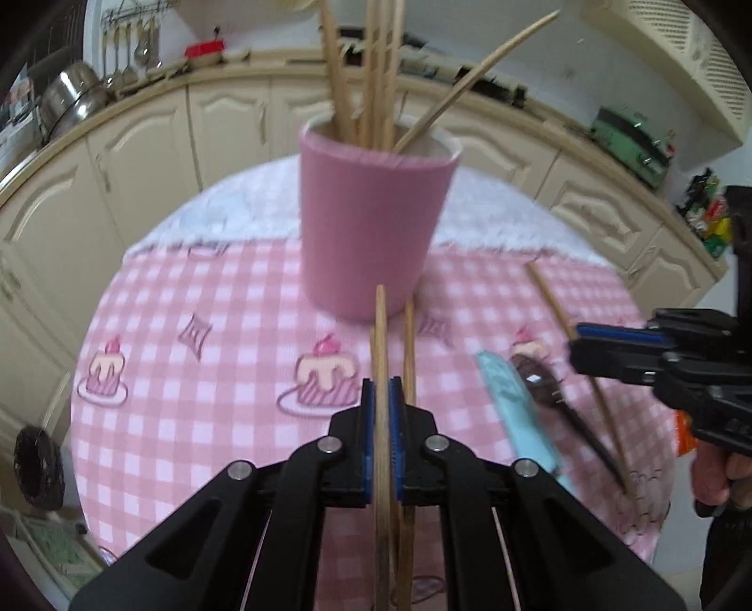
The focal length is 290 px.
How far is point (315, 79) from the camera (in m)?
0.577
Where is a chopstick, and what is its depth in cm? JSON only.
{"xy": [445, 102], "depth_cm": 13.1}
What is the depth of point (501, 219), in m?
0.292
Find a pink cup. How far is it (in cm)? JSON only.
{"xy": [369, 207], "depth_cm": 11.8}
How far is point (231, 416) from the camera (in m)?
0.136
